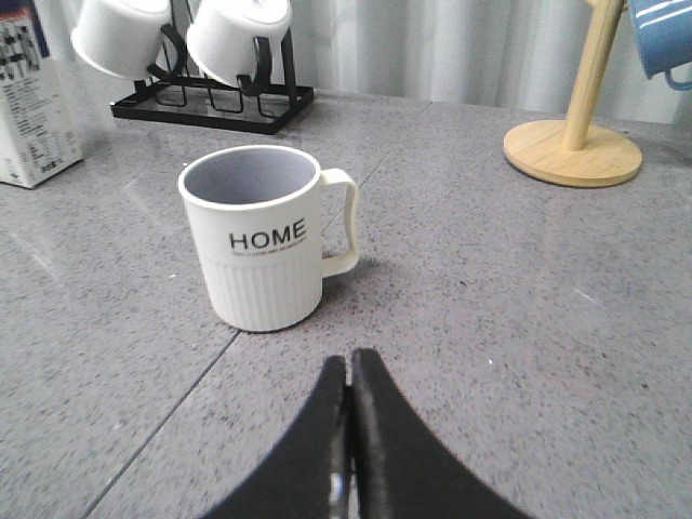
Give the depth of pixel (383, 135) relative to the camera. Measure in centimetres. 59.6
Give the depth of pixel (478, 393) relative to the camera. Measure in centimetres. 29.7
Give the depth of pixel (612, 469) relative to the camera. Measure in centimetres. 25.7
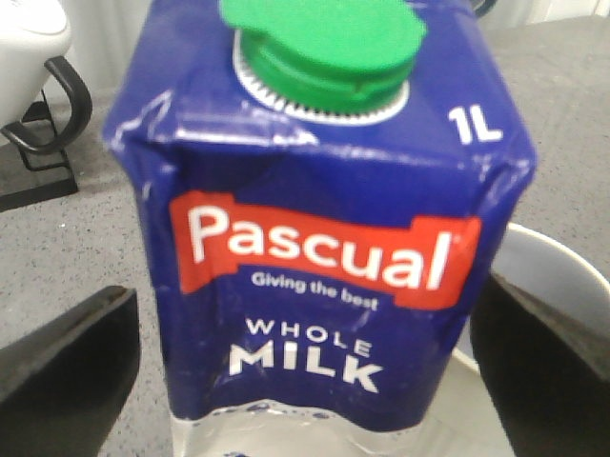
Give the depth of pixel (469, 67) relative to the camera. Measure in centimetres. 7.1
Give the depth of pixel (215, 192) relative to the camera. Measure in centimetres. 6.8
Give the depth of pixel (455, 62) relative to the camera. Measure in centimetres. 7.1
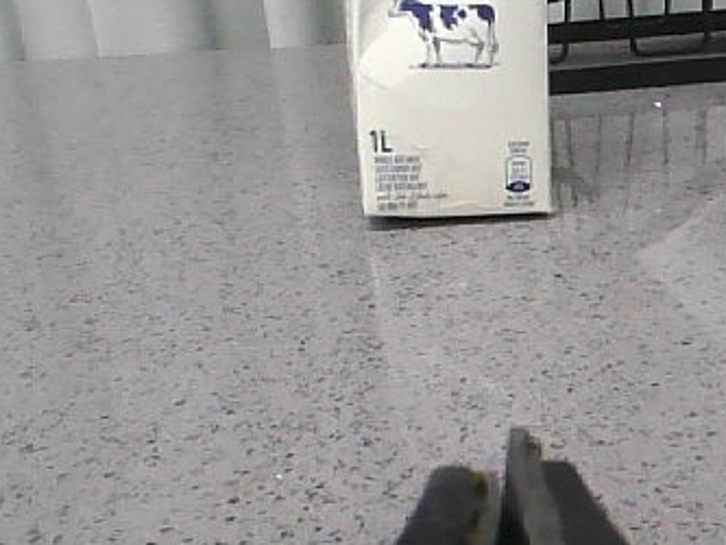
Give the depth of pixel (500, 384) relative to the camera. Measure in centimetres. 30.5
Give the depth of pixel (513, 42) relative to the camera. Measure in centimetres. 39.0
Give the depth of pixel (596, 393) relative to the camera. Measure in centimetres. 29.3
